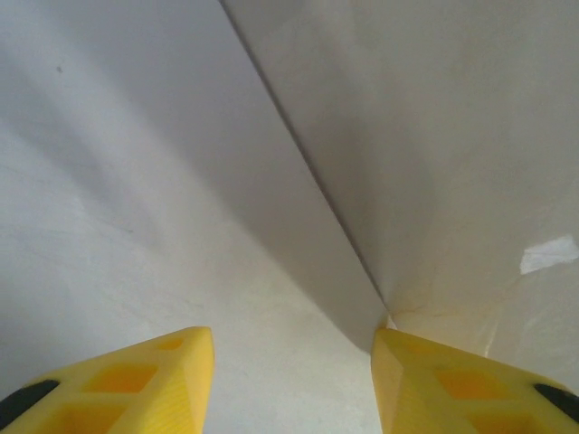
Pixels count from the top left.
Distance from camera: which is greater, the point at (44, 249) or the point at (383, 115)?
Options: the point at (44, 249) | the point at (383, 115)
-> the point at (44, 249)
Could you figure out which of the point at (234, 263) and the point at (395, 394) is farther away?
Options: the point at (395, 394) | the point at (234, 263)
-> the point at (234, 263)
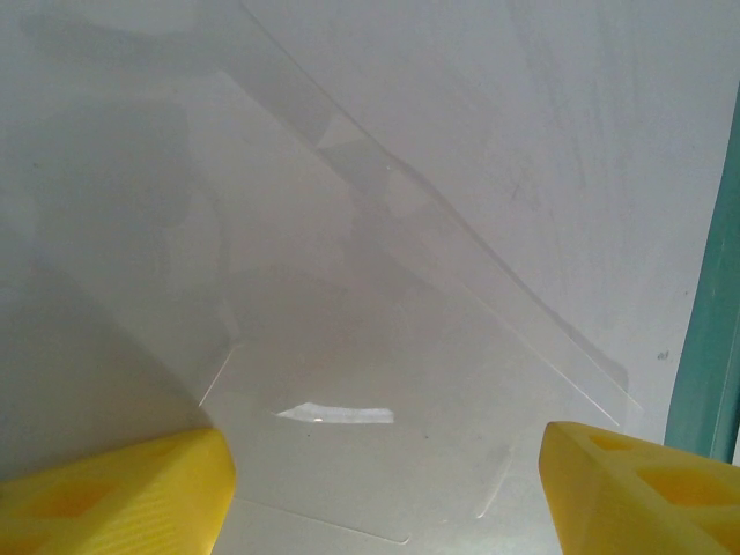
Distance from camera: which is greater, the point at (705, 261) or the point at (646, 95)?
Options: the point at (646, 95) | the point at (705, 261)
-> the point at (705, 261)
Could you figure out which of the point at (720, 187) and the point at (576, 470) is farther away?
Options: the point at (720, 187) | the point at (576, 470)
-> the point at (720, 187)
